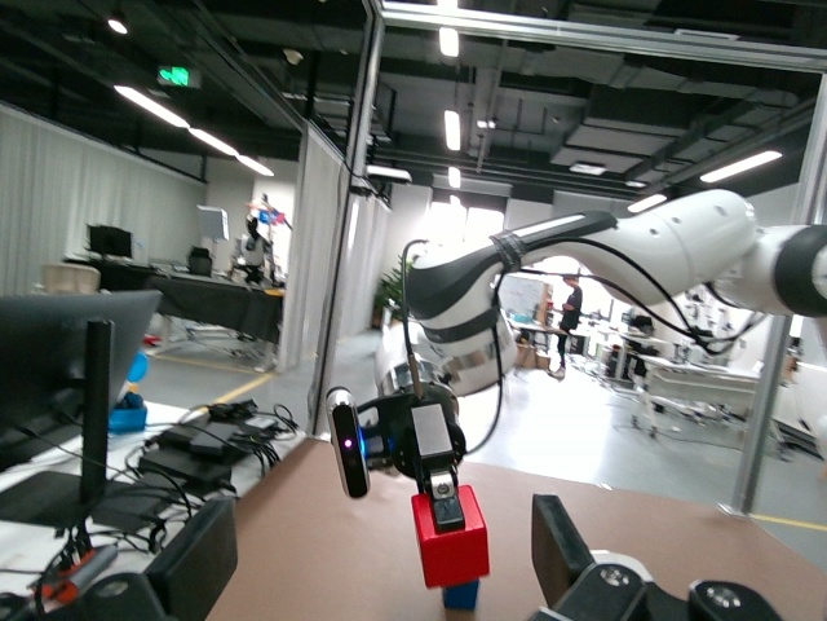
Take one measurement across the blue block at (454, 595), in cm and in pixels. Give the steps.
Physical size ≈ 4.9 cm
Opposite edges: (443, 595), (476, 595)
Apparent size = 476 - 443 = 33 px
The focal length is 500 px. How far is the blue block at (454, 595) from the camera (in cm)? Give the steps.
Distance from the camera = focal length · physical size / apparent size = 500 · 4.9 / 33 = 74.2 cm
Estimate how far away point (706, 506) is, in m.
1.37
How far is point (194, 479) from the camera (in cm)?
100.6
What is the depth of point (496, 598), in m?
0.81
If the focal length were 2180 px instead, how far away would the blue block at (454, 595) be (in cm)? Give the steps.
Distance from the camera = focal length · physical size / apparent size = 2180 · 4.9 / 33 = 323.7 cm
